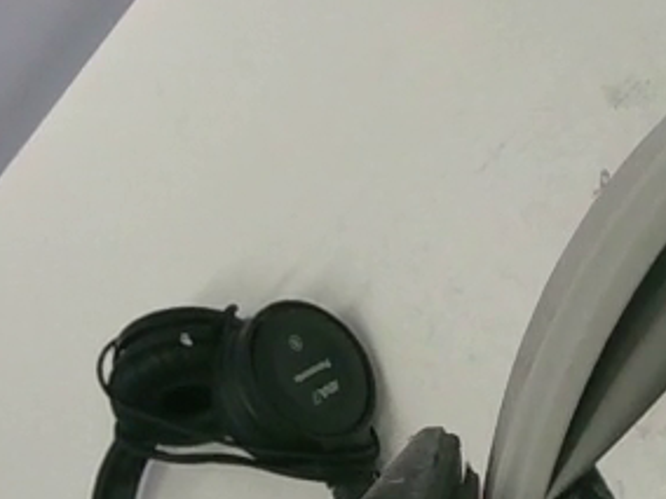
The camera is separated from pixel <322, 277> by 49.5 cm.
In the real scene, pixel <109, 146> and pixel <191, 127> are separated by 5.8 cm, point to point.
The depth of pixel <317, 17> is 52.3 cm.
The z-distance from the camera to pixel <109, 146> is 59.4 cm.
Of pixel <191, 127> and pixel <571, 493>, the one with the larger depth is pixel <191, 127>.
